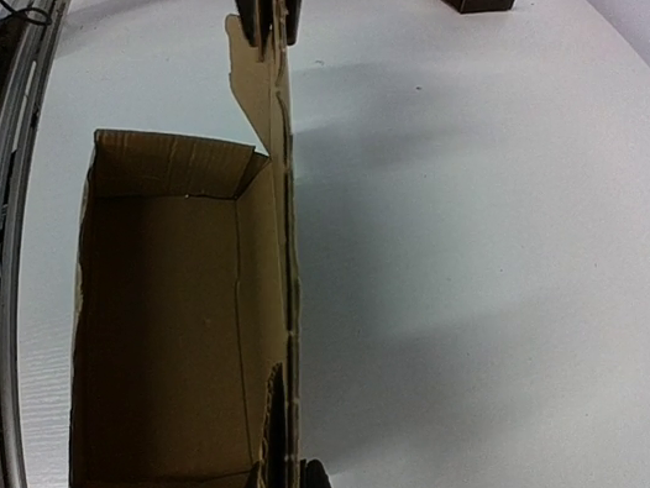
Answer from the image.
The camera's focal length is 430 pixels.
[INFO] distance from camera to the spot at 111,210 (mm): 242
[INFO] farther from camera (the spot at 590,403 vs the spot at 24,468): spot at 590,403
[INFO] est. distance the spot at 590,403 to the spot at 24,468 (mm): 360
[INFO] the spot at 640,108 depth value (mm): 370
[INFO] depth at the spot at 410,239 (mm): 272
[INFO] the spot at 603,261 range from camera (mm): 275
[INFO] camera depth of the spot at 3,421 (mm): 199
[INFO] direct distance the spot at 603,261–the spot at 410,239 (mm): 156
